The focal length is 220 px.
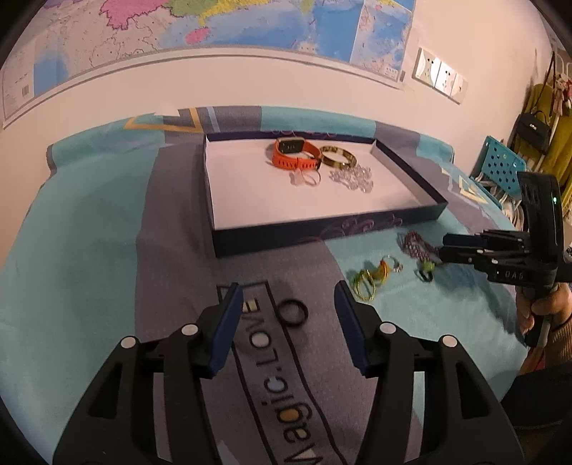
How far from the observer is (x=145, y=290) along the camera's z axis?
134 millimetres

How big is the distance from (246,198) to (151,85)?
275 mm

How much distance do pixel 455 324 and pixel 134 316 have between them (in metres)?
0.27

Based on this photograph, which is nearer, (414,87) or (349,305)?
(349,305)

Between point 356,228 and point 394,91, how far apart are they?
0.40 metres

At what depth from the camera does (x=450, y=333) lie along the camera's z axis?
5.67 inches

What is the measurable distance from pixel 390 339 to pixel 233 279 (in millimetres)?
120

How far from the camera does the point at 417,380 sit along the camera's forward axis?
0.377 feet

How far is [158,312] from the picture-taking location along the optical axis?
0.13 metres

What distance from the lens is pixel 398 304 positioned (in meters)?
0.16

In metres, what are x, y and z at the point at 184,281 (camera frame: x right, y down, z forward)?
(-0.077, 0.038, 0.148)

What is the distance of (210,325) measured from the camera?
0.08m

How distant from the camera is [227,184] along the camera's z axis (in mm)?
233

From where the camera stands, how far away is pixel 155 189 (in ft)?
0.69

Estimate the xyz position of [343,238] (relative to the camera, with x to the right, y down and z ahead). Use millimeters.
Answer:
(54, 7, 207)

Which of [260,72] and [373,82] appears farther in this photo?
[373,82]

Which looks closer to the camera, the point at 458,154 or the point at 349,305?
the point at 349,305
